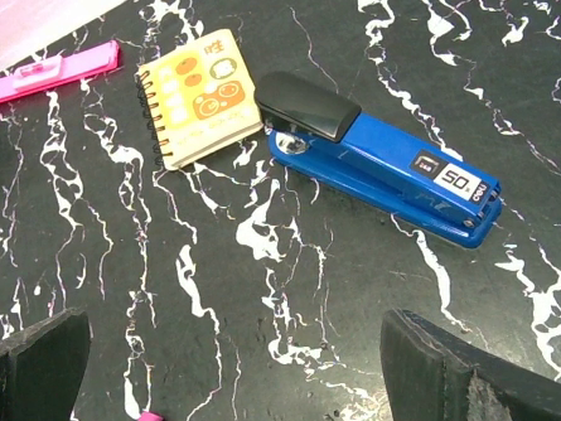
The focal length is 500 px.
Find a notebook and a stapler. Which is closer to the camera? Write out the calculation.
Notebook: pixel (197, 87), depth: about 37.0 cm
Stapler: pixel (323, 136), depth: about 26.8 cm
Comparison: 26.8 < 37.0
Closer: stapler
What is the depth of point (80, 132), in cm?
41.2
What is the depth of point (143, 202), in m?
0.361
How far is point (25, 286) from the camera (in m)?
0.369
